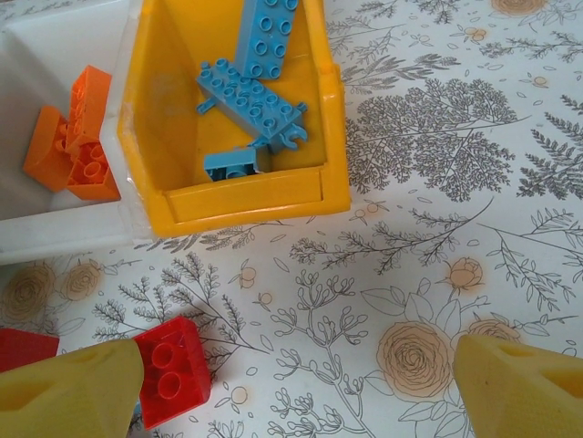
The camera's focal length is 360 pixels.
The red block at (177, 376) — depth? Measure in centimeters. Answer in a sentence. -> The red block at (177, 376) has a depth from the camera of 18 centimeters.
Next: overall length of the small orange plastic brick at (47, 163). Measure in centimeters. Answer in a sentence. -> The physical length of the small orange plastic brick at (47, 163) comes to roughly 5 centimeters.
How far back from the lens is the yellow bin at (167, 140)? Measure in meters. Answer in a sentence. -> The camera sees the yellow bin at (167, 140) at a depth of 0.23 meters.
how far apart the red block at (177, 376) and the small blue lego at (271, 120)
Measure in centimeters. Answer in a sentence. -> Measured in 3D, the distance from the red block at (177, 376) to the small blue lego at (271, 120) is 17 centimeters.
